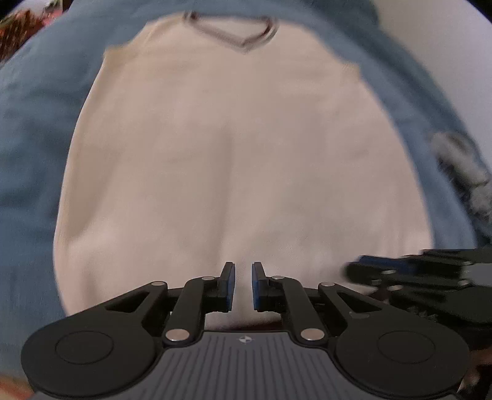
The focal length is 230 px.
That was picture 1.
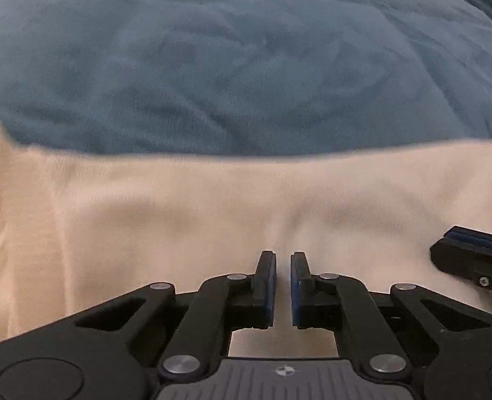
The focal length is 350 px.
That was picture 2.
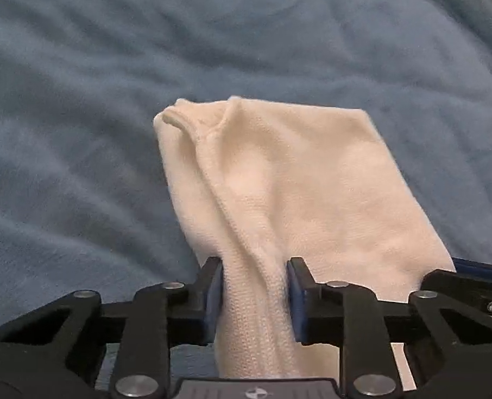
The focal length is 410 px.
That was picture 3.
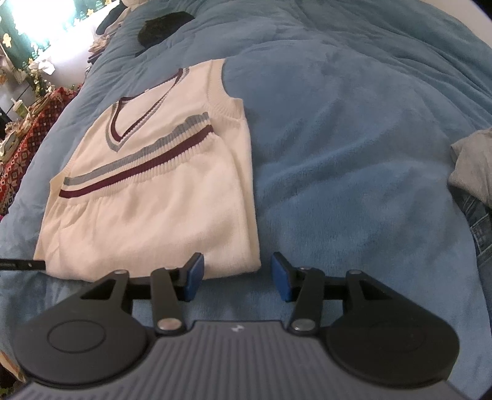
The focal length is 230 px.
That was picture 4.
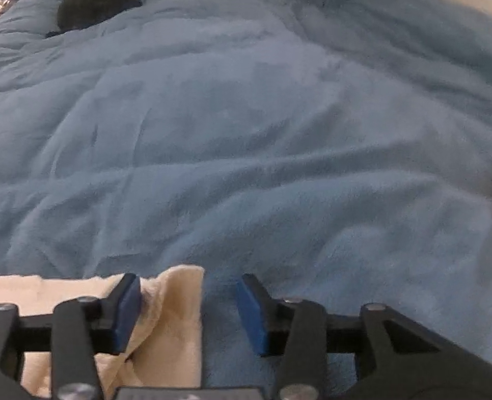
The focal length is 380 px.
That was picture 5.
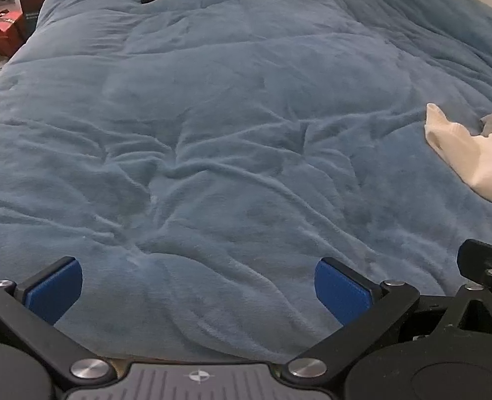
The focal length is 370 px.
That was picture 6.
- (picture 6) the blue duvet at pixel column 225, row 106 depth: 23 in
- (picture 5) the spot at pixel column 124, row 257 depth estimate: 7 in
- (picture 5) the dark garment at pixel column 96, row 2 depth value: 36 in
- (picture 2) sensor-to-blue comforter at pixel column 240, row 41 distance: 12 in
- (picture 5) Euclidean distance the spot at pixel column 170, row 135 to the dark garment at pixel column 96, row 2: 35 in
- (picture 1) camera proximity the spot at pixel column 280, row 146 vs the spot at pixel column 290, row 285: the spot at pixel column 290, row 285
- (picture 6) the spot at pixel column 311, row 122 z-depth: 22 in
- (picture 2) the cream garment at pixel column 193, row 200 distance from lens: 7 in
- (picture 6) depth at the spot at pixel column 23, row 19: 64 in
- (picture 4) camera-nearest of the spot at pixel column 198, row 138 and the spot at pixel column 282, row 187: the spot at pixel column 282, row 187
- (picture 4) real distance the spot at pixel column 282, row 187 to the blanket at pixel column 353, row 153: 3 in
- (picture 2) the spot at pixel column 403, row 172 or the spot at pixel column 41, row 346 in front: the spot at pixel column 41, row 346
